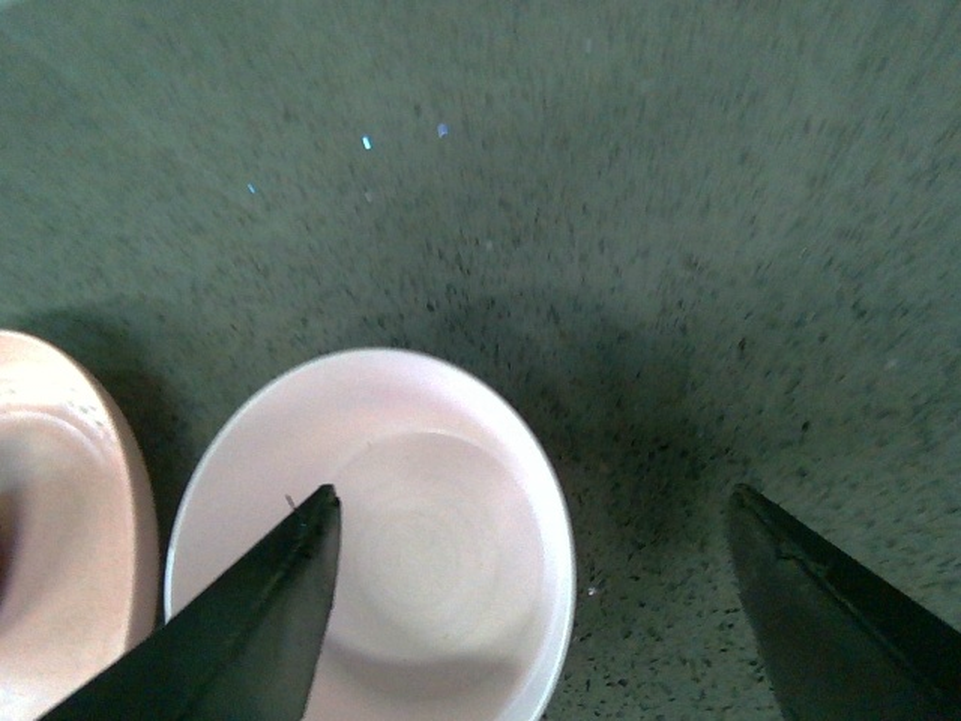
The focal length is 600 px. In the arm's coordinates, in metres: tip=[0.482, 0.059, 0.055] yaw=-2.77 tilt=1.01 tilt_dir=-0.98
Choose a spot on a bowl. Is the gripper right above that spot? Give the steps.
Bowl: pixel (452, 616)
Going straight down, the gripper lands at: (605, 568)
Gap right in the picture ≈ -0.048 m
Gap up in the picture ≈ -0.013 m
Picture right, in the arm's axes = (cos(yaw), sin(yaw)) = (cos(-2.77), sin(-2.77)) = (-0.932, -0.363)
Picture up, in the arm's axes = (-sin(yaw), cos(yaw)) = (0.363, -0.932)
Move = gap right × picture right + gap up × picture up = -0.048 × (-0.932, -0.363) + (-0.013) × (0.363, -0.932) = (0.040, 0.030) m
Goal = tip + move = (0.482, 0.059) + (0.040, 0.030) = (0.522, 0.089) m
Length of the move = √(0.040² + 0.030²) = 0.050 m
Lined up (within 0.02 m)? 0.050 ≥ 0.02, so no
